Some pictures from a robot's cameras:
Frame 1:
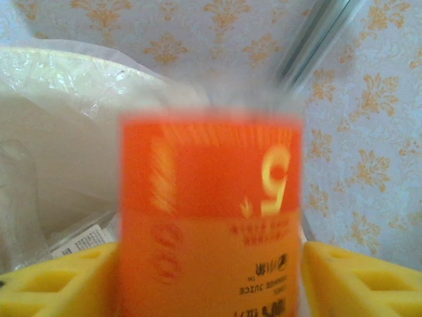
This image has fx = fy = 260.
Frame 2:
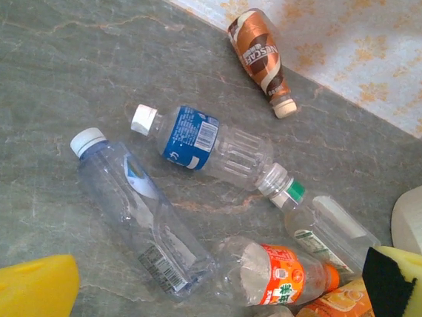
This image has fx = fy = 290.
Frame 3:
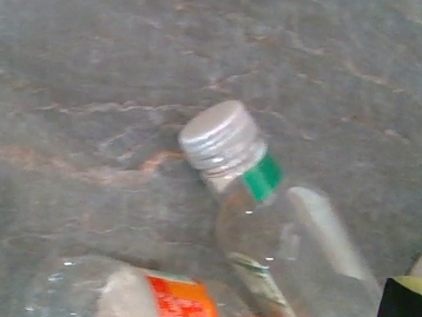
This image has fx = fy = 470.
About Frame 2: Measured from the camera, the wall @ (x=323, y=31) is 455 millimeters away.
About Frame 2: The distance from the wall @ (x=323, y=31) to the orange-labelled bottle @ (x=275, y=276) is 380 millimeters.
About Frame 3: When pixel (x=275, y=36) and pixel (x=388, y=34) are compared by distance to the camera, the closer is pixel (x=275, y=36).
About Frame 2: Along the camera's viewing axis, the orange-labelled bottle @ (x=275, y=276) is 276 millimeters out.
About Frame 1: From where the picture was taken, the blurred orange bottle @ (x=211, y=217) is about 62 millimeters away.
